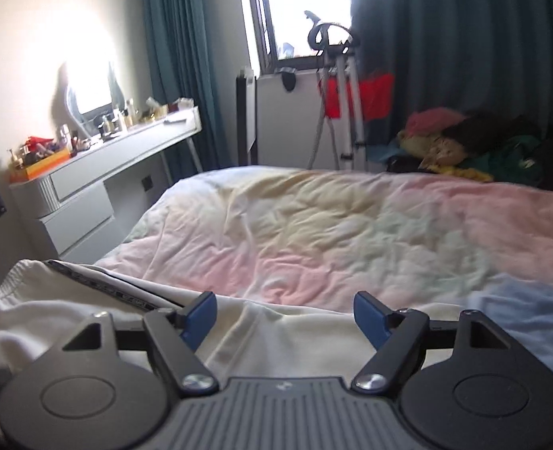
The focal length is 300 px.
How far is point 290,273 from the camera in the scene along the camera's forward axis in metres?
0.421

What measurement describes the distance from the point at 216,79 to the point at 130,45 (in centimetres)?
78.6

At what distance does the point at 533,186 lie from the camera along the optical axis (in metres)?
0.784

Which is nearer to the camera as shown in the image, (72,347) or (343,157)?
(72,347)

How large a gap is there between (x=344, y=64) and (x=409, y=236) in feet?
2.906

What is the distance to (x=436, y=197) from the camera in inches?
19.91

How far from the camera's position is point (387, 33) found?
127.1 centimetres

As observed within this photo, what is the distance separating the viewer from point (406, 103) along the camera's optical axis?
4.688ft

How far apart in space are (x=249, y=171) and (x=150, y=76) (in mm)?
1941

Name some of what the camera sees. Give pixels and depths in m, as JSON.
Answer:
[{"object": "white dressing table", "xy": [121, 154], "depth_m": 1.386}, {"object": "pastel duvet", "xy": [361, 226], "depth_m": 0.489}]

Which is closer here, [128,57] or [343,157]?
[343,157]

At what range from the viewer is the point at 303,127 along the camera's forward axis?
190.7cm

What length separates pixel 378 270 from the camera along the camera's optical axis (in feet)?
1.317

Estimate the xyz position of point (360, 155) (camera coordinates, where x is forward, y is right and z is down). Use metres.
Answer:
(1.314, 0.385, -0.321)

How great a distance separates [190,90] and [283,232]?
189.6 cm

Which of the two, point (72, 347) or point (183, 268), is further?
point (183, 268)

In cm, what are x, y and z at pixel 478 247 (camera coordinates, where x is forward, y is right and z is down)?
(38.5, 31.3, 3.4)

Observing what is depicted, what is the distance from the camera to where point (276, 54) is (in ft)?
5.967
